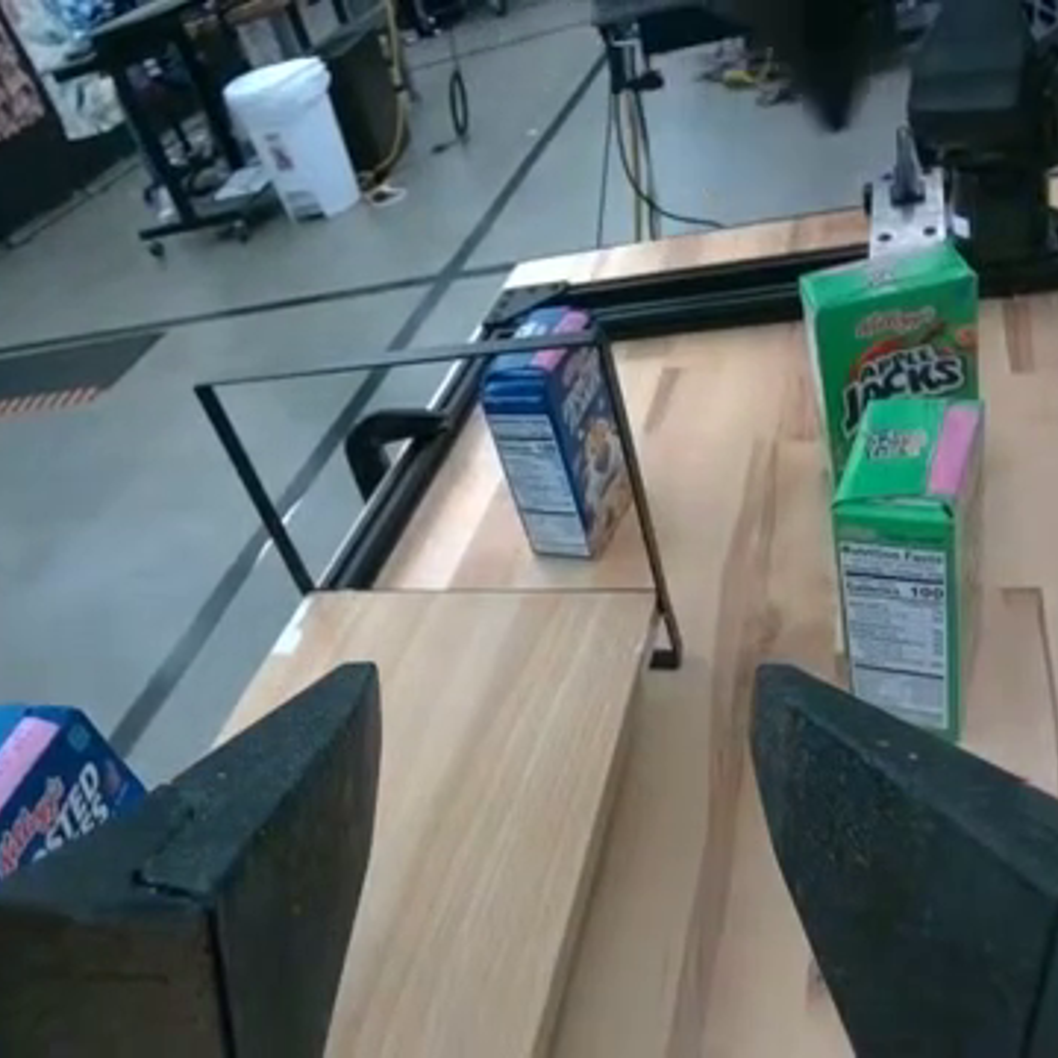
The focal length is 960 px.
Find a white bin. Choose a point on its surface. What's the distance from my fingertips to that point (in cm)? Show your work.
Where the fingertips would meet: at (569, 704), depth ≈ 11.0 cm
White bin: at (280, 107), depth ≈ 396.4 cm
Forward = object depth − fingertip depth = 396.4 − 11.0 = 385.4 cm
Right of the fingertips ≈ -85.0 cm
Down from the fingertips ≈ -182.1 cm
Distance = √(forward² + right² + down²) = √(385.4² + (-85.0)² + (-182.1)²) = 434.6 cm
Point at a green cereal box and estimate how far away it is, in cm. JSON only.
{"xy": [889, 307], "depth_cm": 44.2}
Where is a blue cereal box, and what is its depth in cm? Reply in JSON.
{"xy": [548, 395], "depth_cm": 47.9}
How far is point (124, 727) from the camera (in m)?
1.91
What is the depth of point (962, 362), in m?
0.45
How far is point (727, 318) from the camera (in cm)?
69.9
